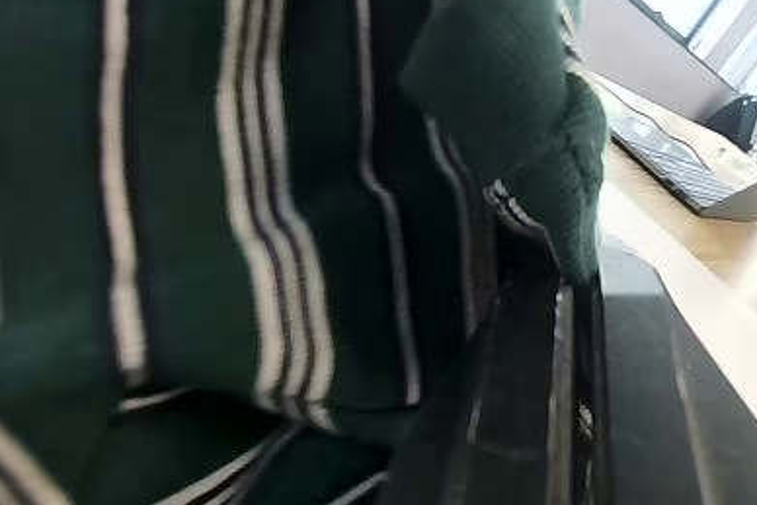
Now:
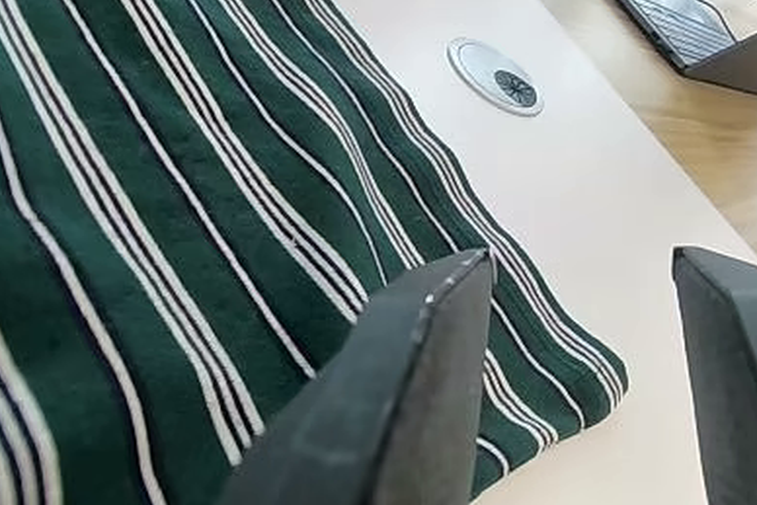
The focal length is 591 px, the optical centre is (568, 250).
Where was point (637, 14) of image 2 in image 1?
[648, 164]
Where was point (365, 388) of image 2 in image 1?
on the gripper
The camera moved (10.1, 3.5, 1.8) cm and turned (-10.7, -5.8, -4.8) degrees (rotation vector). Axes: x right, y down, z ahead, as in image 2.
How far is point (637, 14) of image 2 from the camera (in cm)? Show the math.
In image 1: (648, 164)
Lens distortion: small
With the camera's turn undone = (648, 164) rotated by (10.7, 5.8, 4.8) degrees = (728, 54)
Shift in x = 728 - 637 = 91 px
Pixels from centre = 728 - 568 = 160 px
Depth = (focal length · move right - pixels from centre · move ahead) / shift = (591 · 10.1 - 160 · 1.8) / 91 = (5969.1 - 288) / 91 = 5681.1 / 91 = 62.4 cm
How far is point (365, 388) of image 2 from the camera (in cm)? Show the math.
In image 1: it moves with the camera, so can't triangulate
Depth ≈ 6.3 cm
